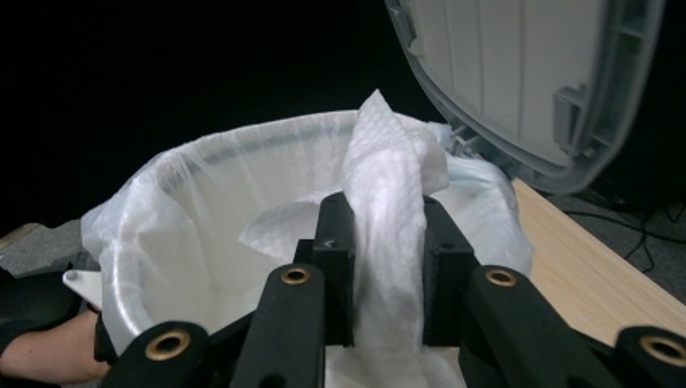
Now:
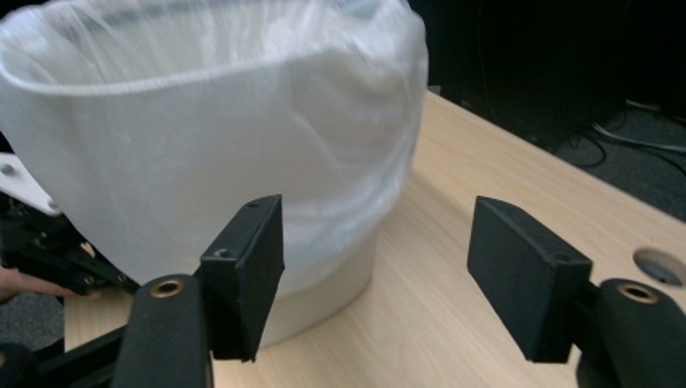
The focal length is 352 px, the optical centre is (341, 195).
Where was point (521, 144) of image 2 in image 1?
[616, 260]
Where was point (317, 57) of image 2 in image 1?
hidden
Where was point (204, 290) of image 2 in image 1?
on the gripper
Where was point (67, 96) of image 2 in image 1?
hidden
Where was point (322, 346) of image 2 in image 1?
out of view
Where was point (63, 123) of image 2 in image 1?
hidden
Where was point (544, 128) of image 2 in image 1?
[636, 192]
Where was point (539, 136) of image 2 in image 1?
[628, 200]
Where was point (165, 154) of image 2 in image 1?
out of view
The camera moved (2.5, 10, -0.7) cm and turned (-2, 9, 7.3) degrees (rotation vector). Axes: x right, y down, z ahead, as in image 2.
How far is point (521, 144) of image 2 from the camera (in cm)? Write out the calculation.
Same point in image 1: (616, 260)
Lens distortion: small
With the camera's turn undone = (616, 260) rotated by (2, -9, -7.3) degrees = (540, 213)
Disparity in y = 213 − 144 = 69 px
Pixels from centre = 213 − 195 = 18 px
Depth = (focal length × move down − pixels from centre × move ahead) ÷ disparity = (352 × 10 − 18 × (-0.7)) ÷ 69 = (3520 − (-12.6)) ÷ 69 = 3532.6 ÷ 69 = 51.2 cm
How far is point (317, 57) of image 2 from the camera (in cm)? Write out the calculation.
Same point in image 1: hidden, so can't triangulate
Depth ≈ 15.0 cm
